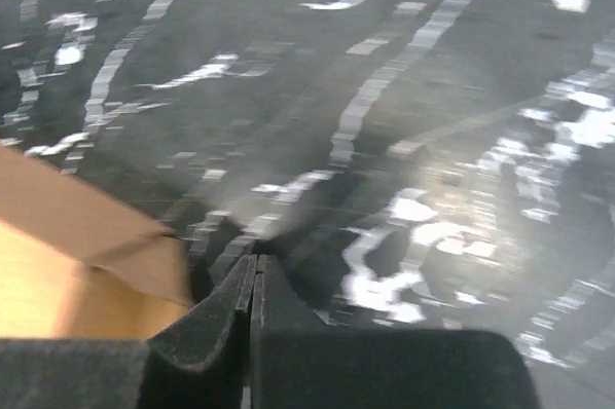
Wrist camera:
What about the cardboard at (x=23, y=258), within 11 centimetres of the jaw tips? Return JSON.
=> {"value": true}
